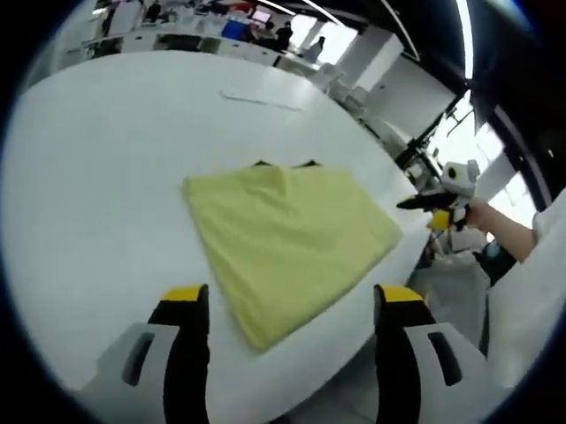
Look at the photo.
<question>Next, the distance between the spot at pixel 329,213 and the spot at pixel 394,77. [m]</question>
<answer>The direct distance between the spot at pixel 329,213 and the spot at pixel 394,77 works out to 5.324 m.</answer>
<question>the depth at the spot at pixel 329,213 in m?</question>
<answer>The spot at pixel 329,213 has a depth from the camera of 0.295 m.</answer>
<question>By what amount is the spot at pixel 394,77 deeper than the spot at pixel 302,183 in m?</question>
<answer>The camera's distance to the spot at pixel 394,77 is greater than its distance to the spot at pixel 302,183 by 3.101 m.</answer>
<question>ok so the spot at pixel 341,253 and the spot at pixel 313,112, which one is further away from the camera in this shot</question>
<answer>Of the two, the spot at pixel 341,253 and the spot at pixel 313,112, the farther is the spot at pixel 313,112.</answer>
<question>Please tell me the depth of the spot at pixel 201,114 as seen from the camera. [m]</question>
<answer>Measured from the camera, the spot at pixel 201,114 is 0.311 m away.</answer>
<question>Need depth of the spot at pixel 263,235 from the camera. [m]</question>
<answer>The distance between the lens and the spot at pixel 263,235 is 0.214 m.</answer>
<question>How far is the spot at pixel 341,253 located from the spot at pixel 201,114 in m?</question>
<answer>As the crow flies, the spot at pixel 341,253 to the spot at pixel 201,114 is 0.360 m.</answer>
